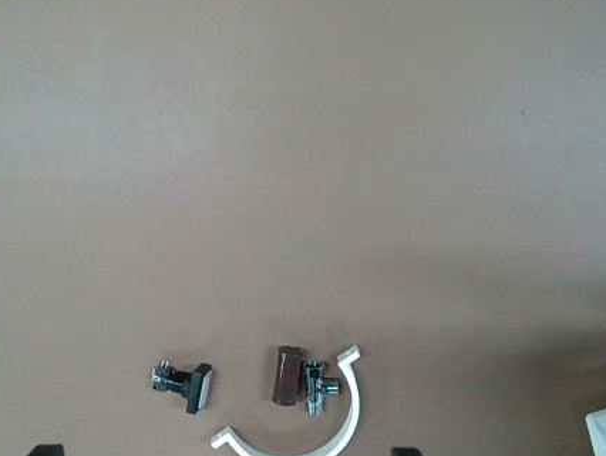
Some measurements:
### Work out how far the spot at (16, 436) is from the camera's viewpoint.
24.3 in or so.

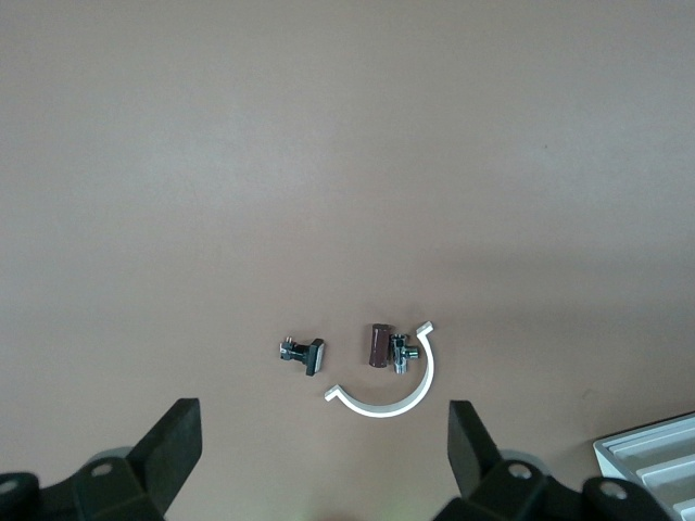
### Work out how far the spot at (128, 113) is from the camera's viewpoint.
24.2 in or so.

